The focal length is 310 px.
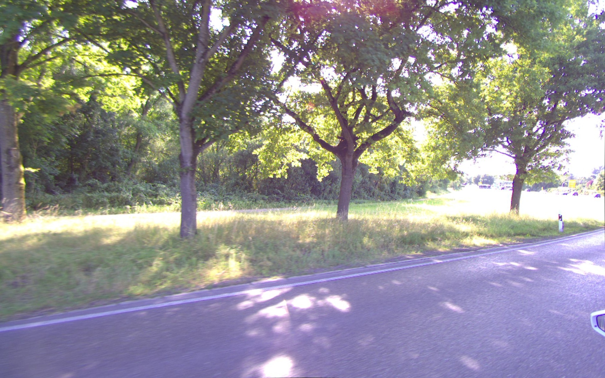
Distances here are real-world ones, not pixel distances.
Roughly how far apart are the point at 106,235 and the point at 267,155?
11.7 m

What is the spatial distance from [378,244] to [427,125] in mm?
15466

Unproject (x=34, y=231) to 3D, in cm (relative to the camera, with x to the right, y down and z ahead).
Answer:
(-763, 109, 878)

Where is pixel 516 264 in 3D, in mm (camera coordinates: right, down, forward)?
(4559, 1513, 6687)

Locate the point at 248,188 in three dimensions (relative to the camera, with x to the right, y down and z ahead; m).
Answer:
(-5.58, -0.29, 30.48)

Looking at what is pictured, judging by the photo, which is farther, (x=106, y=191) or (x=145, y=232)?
(x=106, y=191)

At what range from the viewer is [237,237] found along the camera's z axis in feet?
27.5

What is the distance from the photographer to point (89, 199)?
18508 millimetres

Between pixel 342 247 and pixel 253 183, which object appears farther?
pixel 253 183

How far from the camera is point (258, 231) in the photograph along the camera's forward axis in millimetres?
9017

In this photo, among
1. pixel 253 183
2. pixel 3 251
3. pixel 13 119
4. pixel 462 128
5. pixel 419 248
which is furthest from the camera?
pixel 253 183

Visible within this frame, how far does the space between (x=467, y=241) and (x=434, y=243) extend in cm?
140

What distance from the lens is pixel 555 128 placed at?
19.9 m

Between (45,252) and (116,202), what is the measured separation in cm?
1491

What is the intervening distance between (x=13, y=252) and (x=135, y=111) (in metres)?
27.0

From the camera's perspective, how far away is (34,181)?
682 inches

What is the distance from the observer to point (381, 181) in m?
50.3

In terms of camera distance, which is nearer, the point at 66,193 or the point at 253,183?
the point at 66,193

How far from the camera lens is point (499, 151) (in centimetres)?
2240

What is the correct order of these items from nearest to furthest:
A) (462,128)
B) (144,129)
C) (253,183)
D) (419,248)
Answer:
(419,248)
(462,128)
(144,129)
(253,183)

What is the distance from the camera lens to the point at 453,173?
2041 cm

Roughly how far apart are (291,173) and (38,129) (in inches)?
821

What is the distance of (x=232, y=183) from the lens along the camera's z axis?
96.1 feet
